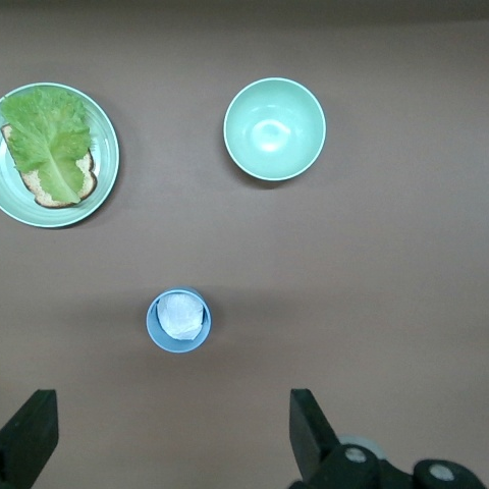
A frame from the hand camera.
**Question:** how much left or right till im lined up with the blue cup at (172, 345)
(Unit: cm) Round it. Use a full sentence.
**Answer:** The lateral offset of the blue cup at (172, 345) from the gripper fingertips is 3cm to the left.

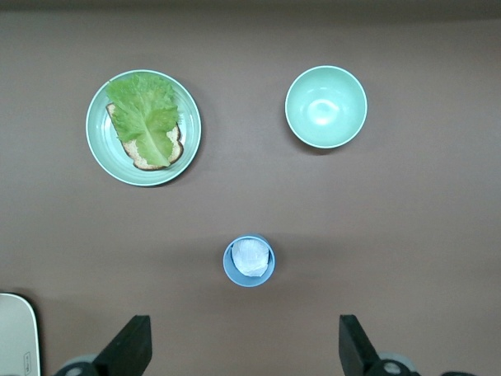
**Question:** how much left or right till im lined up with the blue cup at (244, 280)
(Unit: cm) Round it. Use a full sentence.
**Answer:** The lateral offset of the blue cup at (244, 280) from the gripper fingertips is 3cm to the left.

